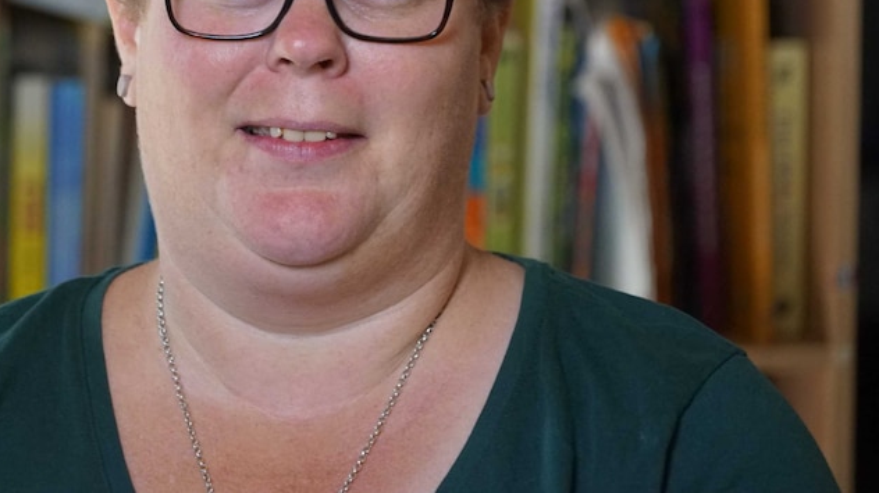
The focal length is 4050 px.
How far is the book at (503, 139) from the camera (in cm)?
287.3
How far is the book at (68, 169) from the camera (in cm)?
287.9
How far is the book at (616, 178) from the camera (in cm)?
286.3
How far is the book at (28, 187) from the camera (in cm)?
287.5
